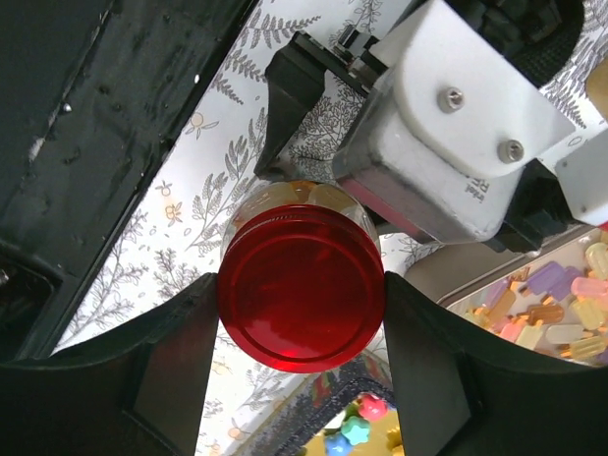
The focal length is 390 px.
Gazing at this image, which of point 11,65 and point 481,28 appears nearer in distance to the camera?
point 481,28

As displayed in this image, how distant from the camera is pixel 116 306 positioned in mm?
281

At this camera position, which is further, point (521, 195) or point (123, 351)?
point (521, 195)

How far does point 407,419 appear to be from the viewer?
111mm

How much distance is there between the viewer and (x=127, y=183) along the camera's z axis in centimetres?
25.7

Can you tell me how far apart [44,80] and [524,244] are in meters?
0.27

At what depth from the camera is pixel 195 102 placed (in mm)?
243

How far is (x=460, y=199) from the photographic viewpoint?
0.296ft

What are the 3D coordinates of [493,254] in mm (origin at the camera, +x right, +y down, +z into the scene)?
(120, 16, 242)

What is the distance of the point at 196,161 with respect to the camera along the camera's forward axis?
252 millimetres

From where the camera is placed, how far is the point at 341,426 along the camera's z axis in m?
0.31

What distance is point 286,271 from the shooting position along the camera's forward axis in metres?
0.13

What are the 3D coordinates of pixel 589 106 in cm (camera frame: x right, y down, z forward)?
(19.0, -8.1, 25.4)

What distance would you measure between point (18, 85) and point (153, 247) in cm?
12.6

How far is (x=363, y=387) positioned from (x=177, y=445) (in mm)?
180

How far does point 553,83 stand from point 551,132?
0.20 meters

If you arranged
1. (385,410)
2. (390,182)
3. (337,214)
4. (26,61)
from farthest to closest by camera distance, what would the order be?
(385,410) > (26,61) > (337,214) > (390,182)

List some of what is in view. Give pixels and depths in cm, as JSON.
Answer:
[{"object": "round red lid", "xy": [301, 288], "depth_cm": 13.2}]
